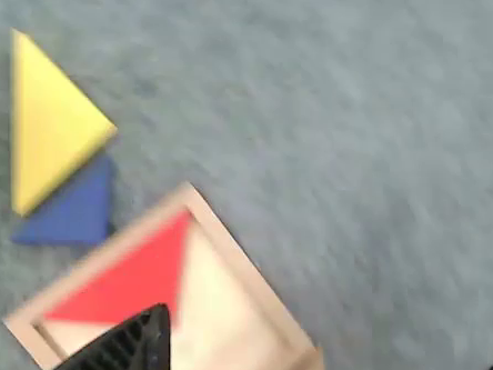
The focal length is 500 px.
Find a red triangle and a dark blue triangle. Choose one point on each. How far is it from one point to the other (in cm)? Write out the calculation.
Red triangle: pixel (121, 278), depth: about 27.0 cm
Dark blue triangle: pixel (67, 212), depth: about 26.8 cm
Gap in the image plane: about 4.5 cm
Depth gap = 27.0 - 26.8 = 0.2 cm
Straight-line distance = sqrt(gap in the image plane^2 + depth gap^2) = sqrt(4.5^2 + 0.2^2) = 4.5 cm
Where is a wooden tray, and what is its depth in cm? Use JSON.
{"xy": [221, 358], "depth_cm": 28.7}
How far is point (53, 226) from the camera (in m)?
0.264
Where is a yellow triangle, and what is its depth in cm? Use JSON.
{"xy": [51, 128], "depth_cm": 27.0}
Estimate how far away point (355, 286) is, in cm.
31.2
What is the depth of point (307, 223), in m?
0.306
